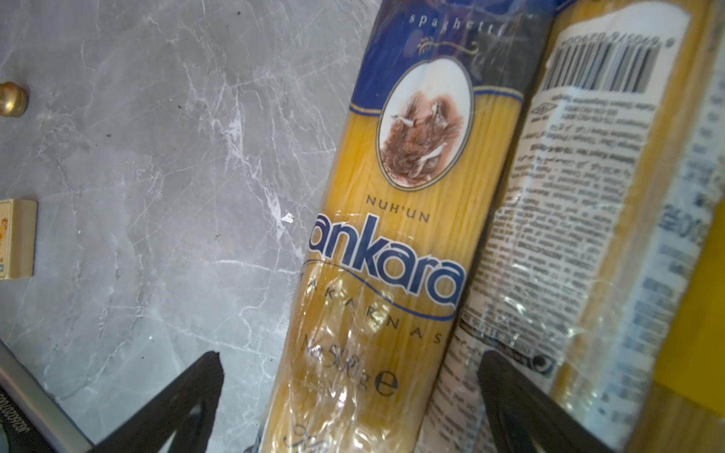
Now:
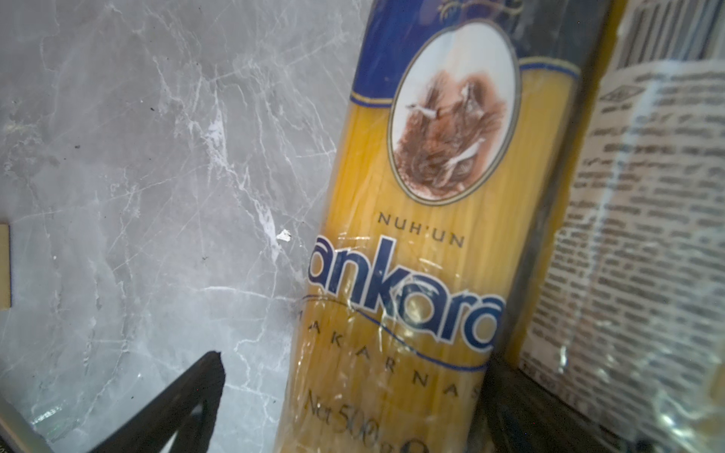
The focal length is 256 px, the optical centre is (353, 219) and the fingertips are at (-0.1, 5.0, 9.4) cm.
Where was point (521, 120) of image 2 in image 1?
[475, 130]
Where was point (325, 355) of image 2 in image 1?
[320, 306]
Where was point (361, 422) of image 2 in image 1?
[346, 358]
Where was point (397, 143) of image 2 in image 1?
[383, 143]
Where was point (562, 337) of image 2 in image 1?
[491, 288]
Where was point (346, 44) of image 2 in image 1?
[348, 65]
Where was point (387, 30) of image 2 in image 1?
[379, 58]
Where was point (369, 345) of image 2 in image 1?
[355, 297]
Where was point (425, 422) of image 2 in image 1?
[395, 357]
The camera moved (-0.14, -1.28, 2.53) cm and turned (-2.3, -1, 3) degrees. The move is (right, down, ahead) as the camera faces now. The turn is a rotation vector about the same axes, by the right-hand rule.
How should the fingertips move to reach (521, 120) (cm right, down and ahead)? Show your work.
Match in image 1: (475, 130)
Lens distortion: small
Corrected for the turn = (475, 130) rotated by (2.3, 1, -3) degrees = (477, 111)
Shift in x = 477 − 521 = -44 px
Pixels from centre = 477 − 353 = 124 px
Depth = (focal length × move right − pixels from centre × move ahead) ÷ shift = (256 × (-0.14) − 124 × 2.53) ÷ (-44) = (-35.84 − 313.72) ÷ (-44) = -349.56 ÷ (-44) = 7.9 cm
Right of the camera ≈ 5.2 cm
Down from the camera ≈ -2.9 cm
Offset = (right, down, depth) − fingertips = (5.2, -2.9, 7.9) − (-0.1, 5.0, 9.4) = (5.3, -7.9, -1.5) cm
Between the fingers? no
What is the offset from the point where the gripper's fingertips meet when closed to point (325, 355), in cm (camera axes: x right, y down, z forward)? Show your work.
Match in image 1: (320, 306)
Lens distortion: small
Corrected for the turn = (320, 306) rotated by (2.3, 1, -3) degrees = (329, 296)
Shift in y = 296 − 355 = -59 px
Pixels from centre = 296 − 219 = 77 px
Depth = (focal length × move down − pixels from centre × move ahead) ÷ shift = (256 × (-1.28) − 77 × 2.53) ÷ (-59) = (-327.68 − 194.81) ÷ (-59) = -522.49 ÷ (-59) = 8.9 cm
Right of the camera ≈ -1.0 cm
Down from the camera ≈ 4.4 cm
Offset = (right, down, depth) − fingertips = (-1.0, 4.4, 8.9) − (-0.1, 5.0, 9.4) = (-0.9, -0.6, -0.5) cm
Between the fingers? yes
